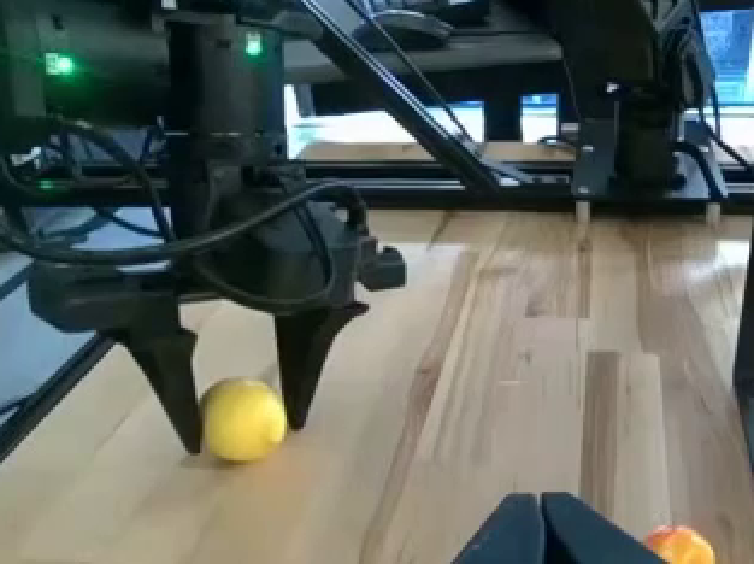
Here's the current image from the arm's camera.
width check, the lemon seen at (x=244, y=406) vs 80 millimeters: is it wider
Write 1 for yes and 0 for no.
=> 0
